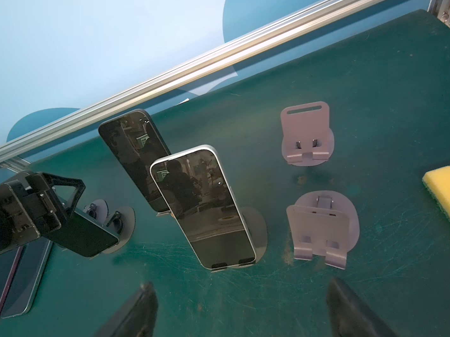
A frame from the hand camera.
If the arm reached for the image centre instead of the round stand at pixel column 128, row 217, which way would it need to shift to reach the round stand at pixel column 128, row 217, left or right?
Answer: left
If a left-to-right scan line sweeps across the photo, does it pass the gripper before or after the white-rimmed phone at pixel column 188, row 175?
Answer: after
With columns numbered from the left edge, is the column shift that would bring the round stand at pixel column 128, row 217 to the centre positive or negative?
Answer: positive
